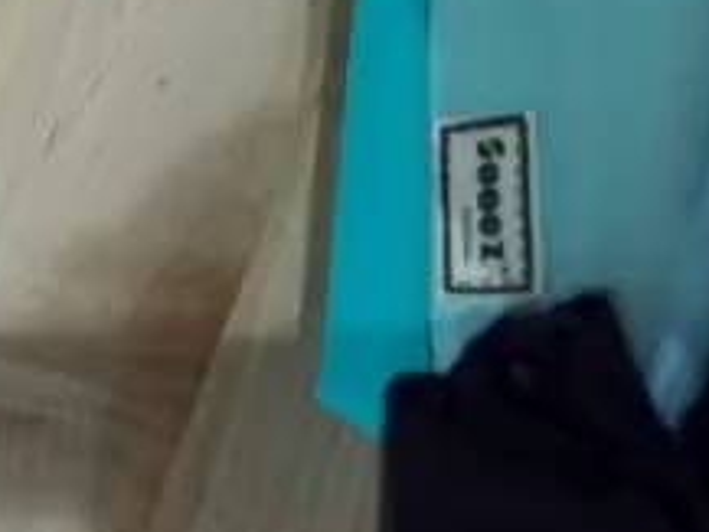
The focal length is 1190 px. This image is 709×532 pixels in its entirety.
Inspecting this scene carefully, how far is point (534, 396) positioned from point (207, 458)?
0.103 meters

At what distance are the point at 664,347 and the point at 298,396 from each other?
0.094 meters

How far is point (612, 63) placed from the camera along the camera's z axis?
0.608ft

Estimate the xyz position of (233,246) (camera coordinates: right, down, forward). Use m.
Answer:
(-0.025, -0.004, 0.251)

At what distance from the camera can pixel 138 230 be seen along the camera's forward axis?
9.70 inches

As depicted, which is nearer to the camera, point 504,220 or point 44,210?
point 504,220

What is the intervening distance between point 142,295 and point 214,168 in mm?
31

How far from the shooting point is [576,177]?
0.615 feet

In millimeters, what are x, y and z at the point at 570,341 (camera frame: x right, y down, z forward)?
(30, 10, 165)

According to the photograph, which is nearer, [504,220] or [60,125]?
[504,220]

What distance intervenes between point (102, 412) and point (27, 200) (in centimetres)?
4.6

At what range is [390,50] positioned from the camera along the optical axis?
0.229 m

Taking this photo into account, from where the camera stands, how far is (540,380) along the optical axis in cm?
15.9

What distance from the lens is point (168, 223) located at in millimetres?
248

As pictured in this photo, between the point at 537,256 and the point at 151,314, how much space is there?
3.52 inches

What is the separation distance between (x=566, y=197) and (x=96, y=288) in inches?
4.06

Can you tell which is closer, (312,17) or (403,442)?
(403,442)

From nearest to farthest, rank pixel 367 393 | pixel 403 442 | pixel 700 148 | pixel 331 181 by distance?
pixel 403 442, pixel 700 148, pixel 367 393, pixel 331 181

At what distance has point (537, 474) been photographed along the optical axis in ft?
0.476

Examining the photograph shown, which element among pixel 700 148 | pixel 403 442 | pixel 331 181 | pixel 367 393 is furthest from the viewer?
pixel 331 181

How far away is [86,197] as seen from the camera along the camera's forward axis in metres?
0.245

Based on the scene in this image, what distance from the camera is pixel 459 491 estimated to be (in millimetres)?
144

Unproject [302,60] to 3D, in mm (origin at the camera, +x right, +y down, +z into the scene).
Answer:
(-11, -45, 261)
